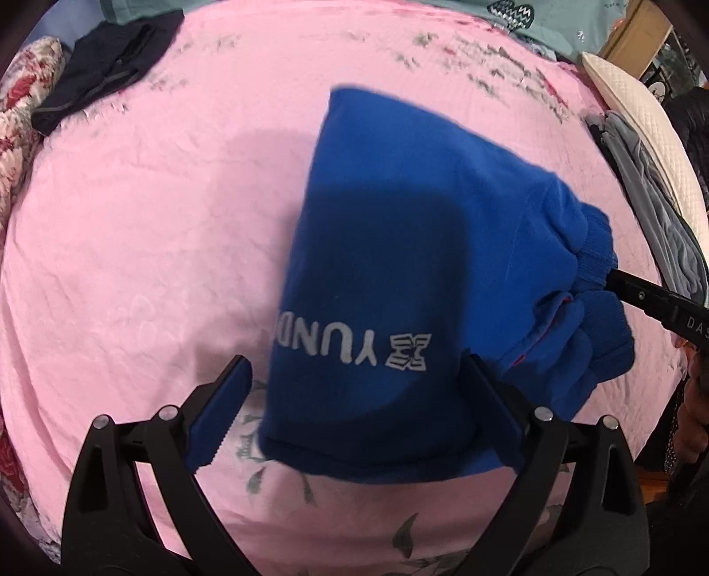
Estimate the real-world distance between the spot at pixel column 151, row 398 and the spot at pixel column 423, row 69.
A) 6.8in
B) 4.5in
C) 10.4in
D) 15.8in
D
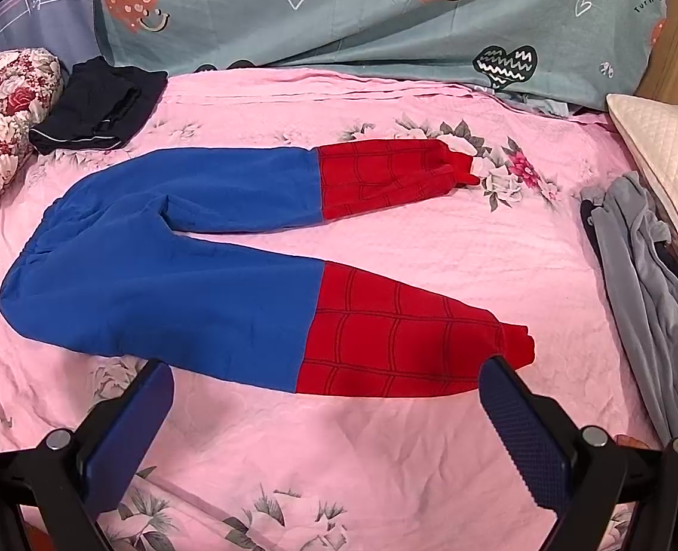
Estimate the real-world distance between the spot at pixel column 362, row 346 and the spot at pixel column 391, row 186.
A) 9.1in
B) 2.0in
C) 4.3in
A
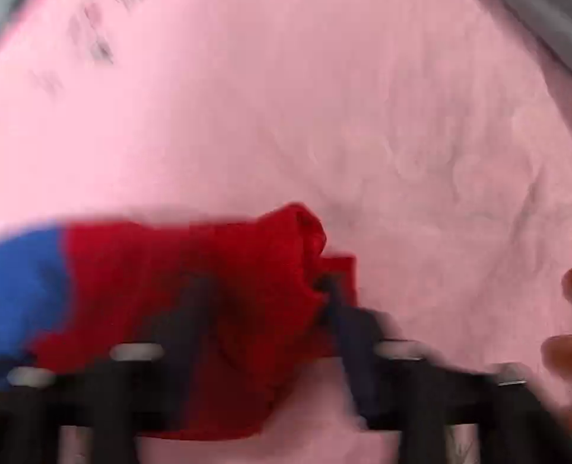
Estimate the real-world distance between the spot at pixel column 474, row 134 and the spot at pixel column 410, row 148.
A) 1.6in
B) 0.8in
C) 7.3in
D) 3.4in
A
